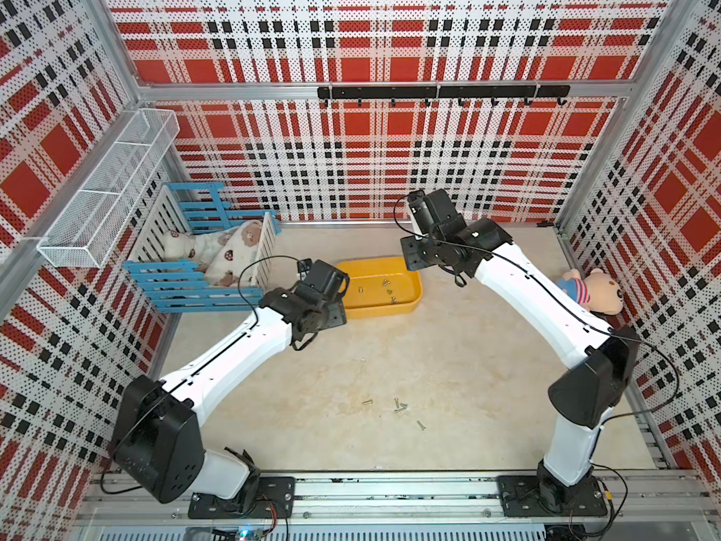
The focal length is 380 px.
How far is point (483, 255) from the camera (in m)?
0.54
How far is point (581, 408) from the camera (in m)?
0.49
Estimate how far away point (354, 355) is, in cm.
95.9
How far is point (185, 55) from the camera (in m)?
0.86
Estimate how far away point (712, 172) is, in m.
0.74
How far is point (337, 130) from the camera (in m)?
1.03
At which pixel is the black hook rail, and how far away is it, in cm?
(528, 92), 90.5 cm
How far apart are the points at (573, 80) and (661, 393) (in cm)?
76.2
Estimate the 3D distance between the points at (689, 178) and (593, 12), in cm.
40.2
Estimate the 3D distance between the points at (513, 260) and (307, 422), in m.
0.59
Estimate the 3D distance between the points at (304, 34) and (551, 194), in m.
0.85
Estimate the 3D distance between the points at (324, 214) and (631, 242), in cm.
88.2
